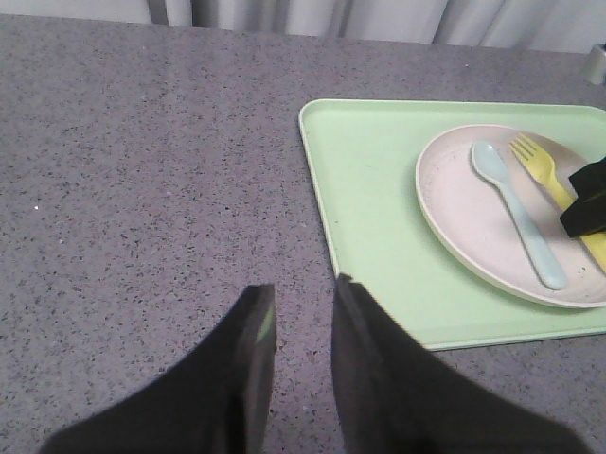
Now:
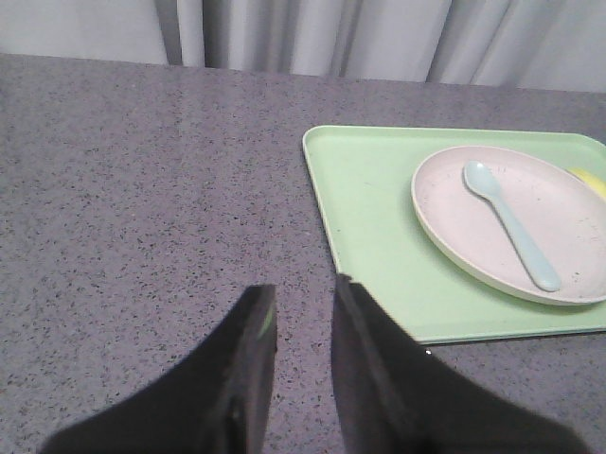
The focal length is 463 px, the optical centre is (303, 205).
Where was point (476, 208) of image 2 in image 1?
[482, 194]
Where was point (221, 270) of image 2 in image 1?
[211, 270]
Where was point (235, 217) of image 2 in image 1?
[226, 207]
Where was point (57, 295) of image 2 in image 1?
[36, 301]
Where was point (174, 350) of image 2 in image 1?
[162, 362]
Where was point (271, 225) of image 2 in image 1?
[265, 216]
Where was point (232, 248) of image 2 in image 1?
[223, 243]
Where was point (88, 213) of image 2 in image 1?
[68, 204]
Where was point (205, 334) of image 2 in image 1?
[195, 343]
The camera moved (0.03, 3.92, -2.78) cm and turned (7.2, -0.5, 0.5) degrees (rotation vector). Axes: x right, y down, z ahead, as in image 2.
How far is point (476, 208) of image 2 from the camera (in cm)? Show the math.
In image 1: (482, 194)
Lens distortion: small
Corrected for the turn = (482, 194) rotated by (-7.2, 0.5, -0.5) degrees = (488, 251)
Shift in y = 251 − 208 = 43 px
Pixels from centre = 251 − 205 = 46 px
Depth = (focal length × move down − pixels from centre × move ahead) / shift = (463 × 3.92 − 46 × (-2.78)) / 43 = (1814.96 − (-127.88)) / 43 = 1942.84 / 43 = 45.2 cm
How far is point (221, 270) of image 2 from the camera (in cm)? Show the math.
In image 1: (211, 270)
Lens distortion: small
Corrected for the turn = (211, 270) rotated by (-7.2, 0.5, -0.5) degrees = (214, 331)
Shift in y = 331 − 270 = 61 px
Pixels from centre = 331 − 205 = 126 px
Depth = (focal length × move down − pixels from centre × move ahead) / shift = (463 × 3.92 − 126 × (-2.78)) / 61 = (1814.96 − (-350.28)) / 61 = 2165.24 / 61 = 35.5 cm
